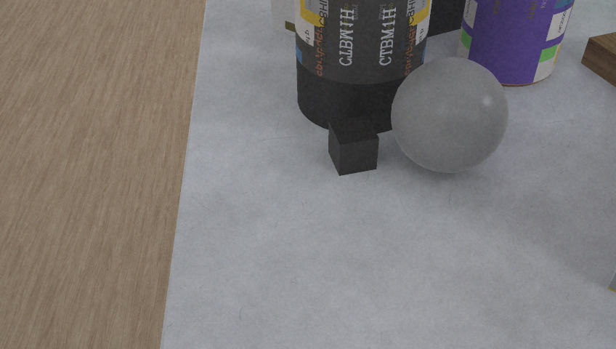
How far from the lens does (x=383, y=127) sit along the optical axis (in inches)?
15.11

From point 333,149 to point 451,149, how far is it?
2.95 inches

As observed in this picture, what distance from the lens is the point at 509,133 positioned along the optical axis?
1.259 ft

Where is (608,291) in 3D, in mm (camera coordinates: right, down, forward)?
(150, 58, 285)

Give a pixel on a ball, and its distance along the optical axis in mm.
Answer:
[450,115], 308 mm

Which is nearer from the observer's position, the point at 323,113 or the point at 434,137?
the point at 434,137

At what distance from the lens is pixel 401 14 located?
1.090 feet

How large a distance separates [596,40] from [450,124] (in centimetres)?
20.4

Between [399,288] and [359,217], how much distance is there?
0.053 m

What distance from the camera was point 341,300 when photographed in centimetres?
28.3

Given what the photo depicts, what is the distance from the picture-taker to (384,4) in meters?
0.325

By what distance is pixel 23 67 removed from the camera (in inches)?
87.84

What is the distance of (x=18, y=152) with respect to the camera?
1.830 m

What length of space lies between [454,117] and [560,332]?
0.119 m

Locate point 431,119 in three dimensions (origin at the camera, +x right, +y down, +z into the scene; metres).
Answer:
(0.068, -0.030, 0.312)

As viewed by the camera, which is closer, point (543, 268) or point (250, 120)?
point (543, 268)

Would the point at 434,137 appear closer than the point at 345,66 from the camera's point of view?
Yes

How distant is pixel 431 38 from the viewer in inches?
19.10
